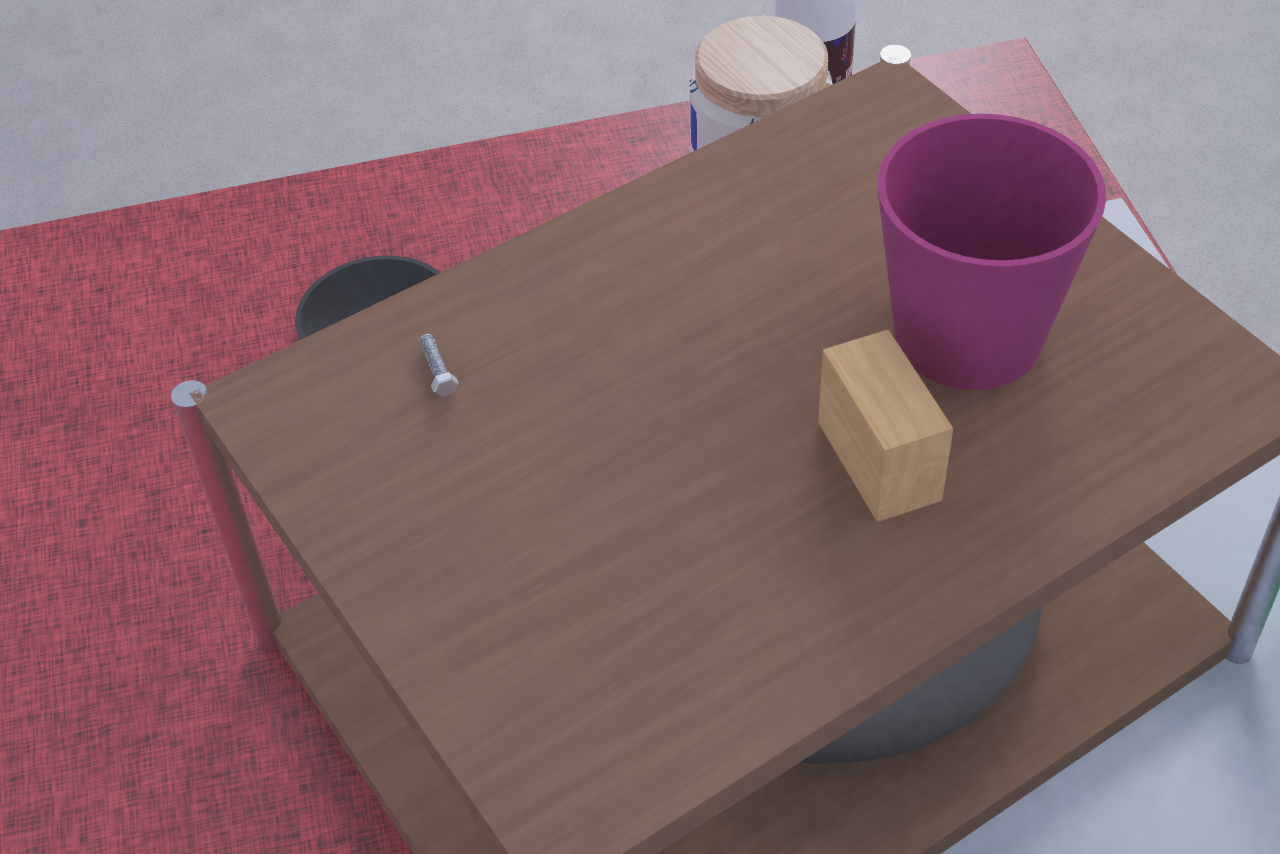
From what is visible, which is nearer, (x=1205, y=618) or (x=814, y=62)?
(x=1205, y=618)

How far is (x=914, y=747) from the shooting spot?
0.783 m

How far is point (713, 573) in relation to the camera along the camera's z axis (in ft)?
2.175

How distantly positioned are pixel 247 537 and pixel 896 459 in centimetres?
30.9

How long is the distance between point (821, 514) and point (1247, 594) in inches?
9.59

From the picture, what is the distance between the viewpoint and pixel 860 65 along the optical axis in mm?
2313

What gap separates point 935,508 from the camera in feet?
2.228

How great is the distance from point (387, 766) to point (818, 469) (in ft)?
0.828

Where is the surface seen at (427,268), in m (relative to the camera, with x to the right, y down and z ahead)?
(-0.118, -0.088, 0.994)

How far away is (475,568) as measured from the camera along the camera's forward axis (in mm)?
668

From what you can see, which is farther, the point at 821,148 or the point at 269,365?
the point at 821,148

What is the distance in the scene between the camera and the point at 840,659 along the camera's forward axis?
637 mm

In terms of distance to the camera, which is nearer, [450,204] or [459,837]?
[459,837]

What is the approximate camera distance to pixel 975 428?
70.4 cm

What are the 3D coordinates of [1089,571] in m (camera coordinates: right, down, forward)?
(0.169, 0.054, 0.671)

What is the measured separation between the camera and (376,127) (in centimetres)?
226.5

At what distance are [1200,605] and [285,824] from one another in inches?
17.18
